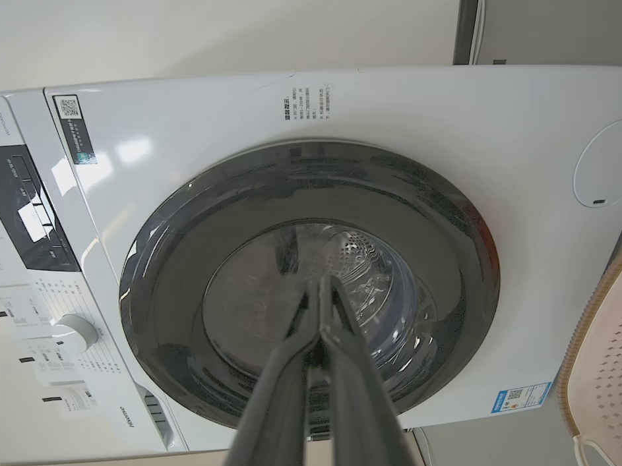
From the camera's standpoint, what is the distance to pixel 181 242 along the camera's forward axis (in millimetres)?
351

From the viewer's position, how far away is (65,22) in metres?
0.56

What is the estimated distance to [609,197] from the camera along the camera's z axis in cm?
37.9

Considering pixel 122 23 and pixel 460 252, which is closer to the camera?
pixel 460 252

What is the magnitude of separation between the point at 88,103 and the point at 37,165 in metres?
0.10

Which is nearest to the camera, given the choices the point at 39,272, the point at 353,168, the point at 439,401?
the point at 353,168

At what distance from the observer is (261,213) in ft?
1.10

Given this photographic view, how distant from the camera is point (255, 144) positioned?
0.33 m

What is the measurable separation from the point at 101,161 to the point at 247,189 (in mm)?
162

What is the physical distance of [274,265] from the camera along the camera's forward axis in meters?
0.44

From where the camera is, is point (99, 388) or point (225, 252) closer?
point (225, 252)

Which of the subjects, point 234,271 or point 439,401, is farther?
point 439,401

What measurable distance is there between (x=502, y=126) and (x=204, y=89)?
0.31m

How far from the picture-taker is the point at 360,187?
323 mm

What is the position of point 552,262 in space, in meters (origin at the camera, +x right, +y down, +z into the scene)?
(0.324, 0.040, 0.422)

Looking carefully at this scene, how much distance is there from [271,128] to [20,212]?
1.025ft

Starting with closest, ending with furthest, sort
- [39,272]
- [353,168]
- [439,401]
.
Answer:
[353,168]
[39,272]
[439,401]

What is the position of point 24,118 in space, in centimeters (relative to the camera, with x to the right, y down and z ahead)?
(-29.2, -11.7, 32.0)

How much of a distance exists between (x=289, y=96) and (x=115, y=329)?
39.7 cm

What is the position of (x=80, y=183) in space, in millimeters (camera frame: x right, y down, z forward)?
(-253, -54, 352)

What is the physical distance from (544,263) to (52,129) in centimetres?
60.4

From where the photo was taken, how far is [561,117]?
1.086ft

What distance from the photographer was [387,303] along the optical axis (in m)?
0.47
